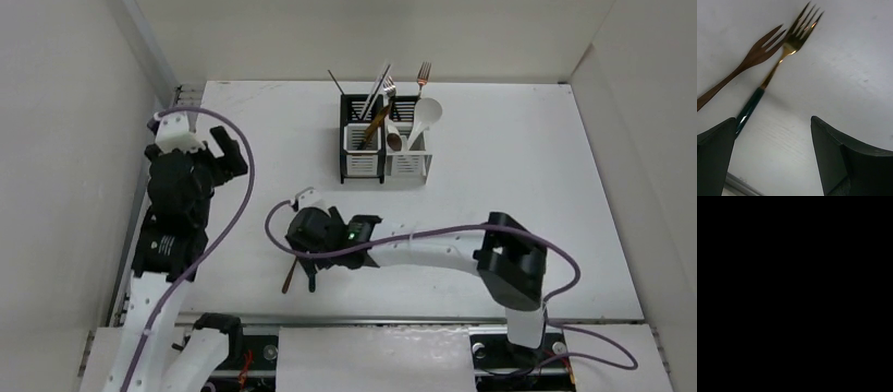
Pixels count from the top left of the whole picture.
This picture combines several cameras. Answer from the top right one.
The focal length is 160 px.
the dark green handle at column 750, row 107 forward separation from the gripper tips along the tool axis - 45 millimetres.
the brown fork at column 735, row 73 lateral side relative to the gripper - Left.
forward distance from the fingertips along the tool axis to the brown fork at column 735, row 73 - 71 millimetres.
